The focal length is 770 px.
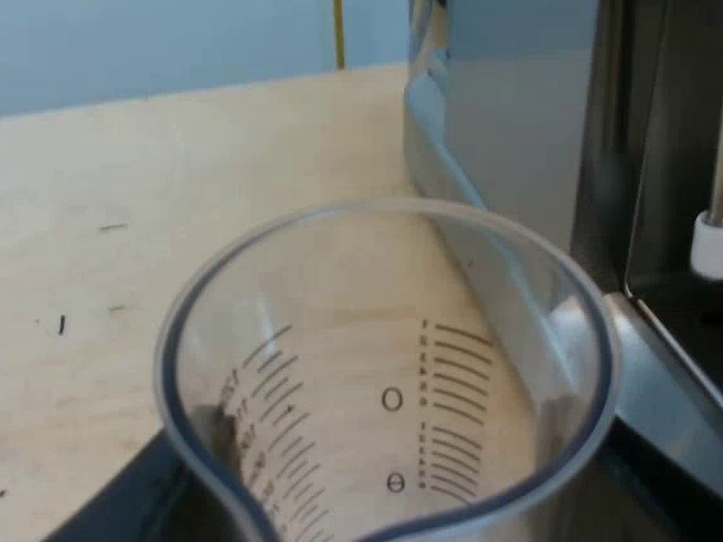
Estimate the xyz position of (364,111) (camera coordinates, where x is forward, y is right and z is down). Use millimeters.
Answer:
(454, 2, -93)

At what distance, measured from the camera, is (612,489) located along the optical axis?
0.296ft

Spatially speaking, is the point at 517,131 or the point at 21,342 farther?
the point at 21,342

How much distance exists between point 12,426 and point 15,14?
713 millimetres

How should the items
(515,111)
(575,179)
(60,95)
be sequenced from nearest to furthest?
1. (575,179)
2. (515,111)
3. (60,95)

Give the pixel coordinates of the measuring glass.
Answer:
(387, 374)

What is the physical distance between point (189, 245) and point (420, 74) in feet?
0.444

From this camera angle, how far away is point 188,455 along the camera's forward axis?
0.097 meters

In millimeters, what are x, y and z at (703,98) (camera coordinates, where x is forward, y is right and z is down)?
(190, 83, -42)

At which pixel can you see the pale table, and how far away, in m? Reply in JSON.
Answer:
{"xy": [100, 221], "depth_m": 0.375}

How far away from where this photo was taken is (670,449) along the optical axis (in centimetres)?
19.1

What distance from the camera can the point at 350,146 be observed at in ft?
1.389

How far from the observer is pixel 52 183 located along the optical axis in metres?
0.405

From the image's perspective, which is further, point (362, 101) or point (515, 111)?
point (362, 101)

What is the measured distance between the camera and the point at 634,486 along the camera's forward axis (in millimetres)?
88

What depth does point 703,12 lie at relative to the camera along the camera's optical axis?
6.96 inches

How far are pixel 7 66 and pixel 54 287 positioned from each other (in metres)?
0.653

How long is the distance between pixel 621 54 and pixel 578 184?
3.6cm

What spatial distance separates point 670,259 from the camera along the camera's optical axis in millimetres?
227
